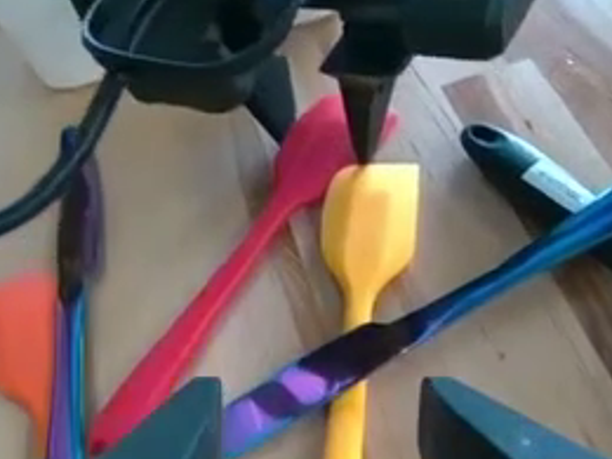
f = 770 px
- I'd like to know the distance between the spot at pixel column 556, row 323 and the spot at pixel column 551, row 189. In metres, please.
= 0.053
- Which is nearer to the camera, would you say: the spot at pixel column 288, row 267 or the spot at pixel column 304, row 391?
= spot at pixel column 304, row 391
- What's the depth of the spot at pixel column 551, row 189 in this frame in metres?
= 0.300
- Let me check the distance from the spot at pixel column 255, row 191 to the spot at pixel column 398, row 62. In metres, please.
= 0.099
